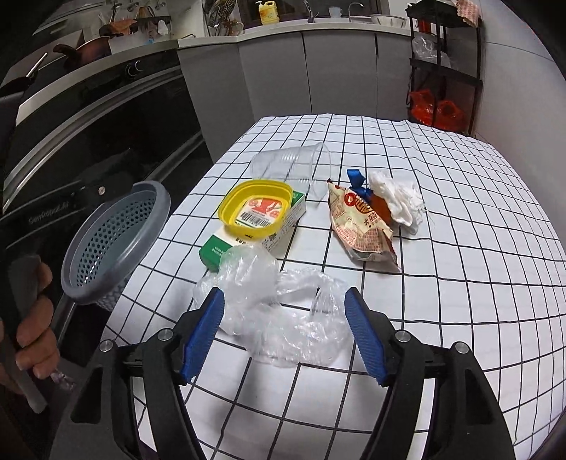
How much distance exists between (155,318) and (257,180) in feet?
0.616

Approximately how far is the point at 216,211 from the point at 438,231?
28.4 cm

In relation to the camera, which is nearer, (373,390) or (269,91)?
(373,390)

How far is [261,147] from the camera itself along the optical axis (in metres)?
0.403

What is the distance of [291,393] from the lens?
0.434 feet

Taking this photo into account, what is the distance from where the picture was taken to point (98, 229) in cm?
34.9

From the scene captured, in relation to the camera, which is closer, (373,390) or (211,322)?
(211,322)

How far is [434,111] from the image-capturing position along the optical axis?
0.544 m

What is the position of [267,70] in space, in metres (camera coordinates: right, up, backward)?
(-0.091, 0.903, -0.890)

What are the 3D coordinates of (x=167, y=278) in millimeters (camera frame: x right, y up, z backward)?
(-133, -42, -220)

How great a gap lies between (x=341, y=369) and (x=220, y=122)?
1.011 meters

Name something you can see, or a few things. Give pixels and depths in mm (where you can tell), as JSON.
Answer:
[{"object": "crumpled clear plastic film", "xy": [279, 311]}, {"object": "green-and-white carton", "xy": [226, 247]}, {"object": "yellow plastic lid", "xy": [257, 208], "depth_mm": 233}, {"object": "orange printed snack wrapper", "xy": [361, 225], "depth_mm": 218}, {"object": "clear plastic cup", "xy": [293, 163]}, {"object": "white crumpled tissue", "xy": [395, 197], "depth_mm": 186}]

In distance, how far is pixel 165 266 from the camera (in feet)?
0.759

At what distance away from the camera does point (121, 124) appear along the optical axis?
0.395m

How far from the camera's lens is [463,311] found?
0.470 ft

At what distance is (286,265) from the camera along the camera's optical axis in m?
0.211

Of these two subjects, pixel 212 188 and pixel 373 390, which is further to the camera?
pixel 212 188

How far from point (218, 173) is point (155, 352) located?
1.109 ft
